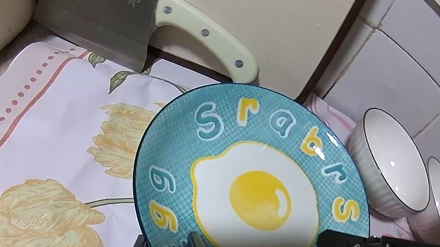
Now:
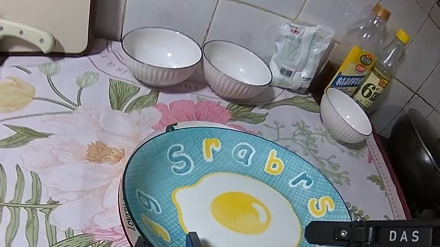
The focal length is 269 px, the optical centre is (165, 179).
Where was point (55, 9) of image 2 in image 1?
[273, 19]
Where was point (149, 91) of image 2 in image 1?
hidden
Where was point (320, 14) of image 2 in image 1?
out of view
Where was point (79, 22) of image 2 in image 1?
[303, 58]
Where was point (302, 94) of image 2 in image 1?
out of view
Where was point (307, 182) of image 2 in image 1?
moved
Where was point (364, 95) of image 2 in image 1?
out of view
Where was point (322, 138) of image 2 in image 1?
out of view
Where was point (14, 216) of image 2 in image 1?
out of view
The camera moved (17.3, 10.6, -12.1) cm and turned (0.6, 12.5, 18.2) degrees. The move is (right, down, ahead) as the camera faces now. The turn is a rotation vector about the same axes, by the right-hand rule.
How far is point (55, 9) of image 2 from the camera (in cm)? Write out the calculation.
Same point in image 1: (273, 19)
Lens distortion: too large to triangulate
Depth by eye ≈ 32.5 cm
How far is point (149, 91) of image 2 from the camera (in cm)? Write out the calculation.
Same point in image 1: hidden, so can't triangulate
Depth by eye ≈ 37.9 cm
